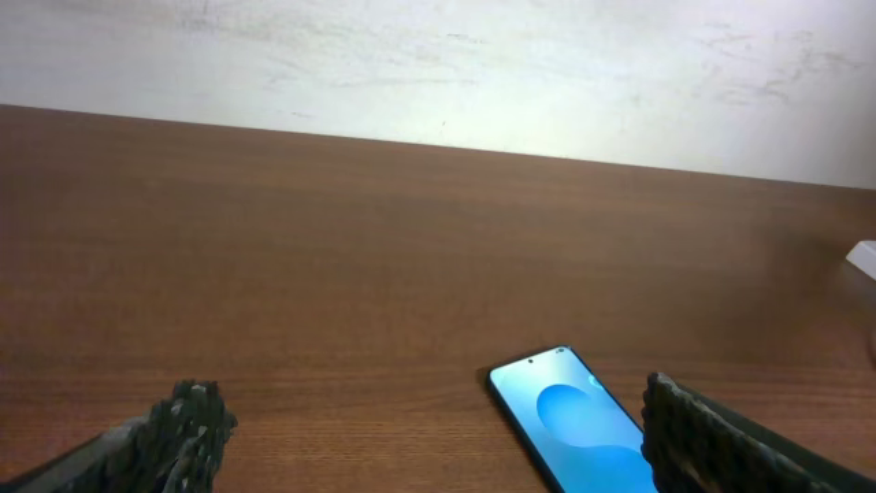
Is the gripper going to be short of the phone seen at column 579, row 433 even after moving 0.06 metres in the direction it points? Yes
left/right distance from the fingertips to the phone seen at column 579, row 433 Right: 8.9 centimetres
